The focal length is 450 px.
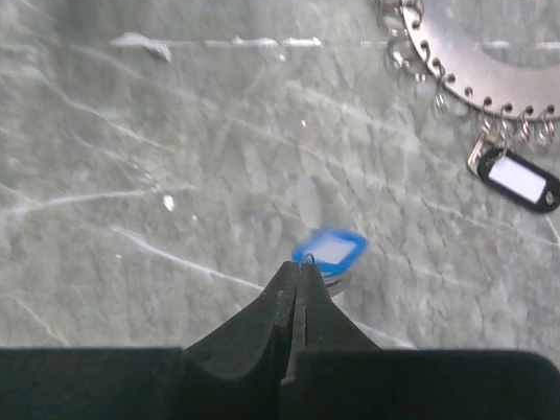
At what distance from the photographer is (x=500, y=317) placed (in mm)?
231

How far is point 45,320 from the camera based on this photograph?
243mm

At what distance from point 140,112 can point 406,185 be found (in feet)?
0.48

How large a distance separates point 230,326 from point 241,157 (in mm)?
157

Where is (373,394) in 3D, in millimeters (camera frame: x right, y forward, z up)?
(7, 31, -13)

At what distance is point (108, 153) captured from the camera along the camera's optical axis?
0.24m

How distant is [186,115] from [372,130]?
0.10m

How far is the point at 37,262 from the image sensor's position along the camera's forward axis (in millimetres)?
245

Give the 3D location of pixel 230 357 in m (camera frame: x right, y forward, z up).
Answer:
(-0.008, 0.076, -0.025)

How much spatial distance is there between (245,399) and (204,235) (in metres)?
0.20

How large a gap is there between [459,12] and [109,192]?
210 millimetres

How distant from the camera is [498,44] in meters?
0.24

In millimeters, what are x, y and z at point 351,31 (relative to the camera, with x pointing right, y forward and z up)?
(39, 241, 95)

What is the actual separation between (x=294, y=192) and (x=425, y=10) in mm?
119

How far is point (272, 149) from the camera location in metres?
0.24

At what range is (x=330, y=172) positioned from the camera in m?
0.24

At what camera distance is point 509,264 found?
23.2cm

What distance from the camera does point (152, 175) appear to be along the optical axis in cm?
24.4
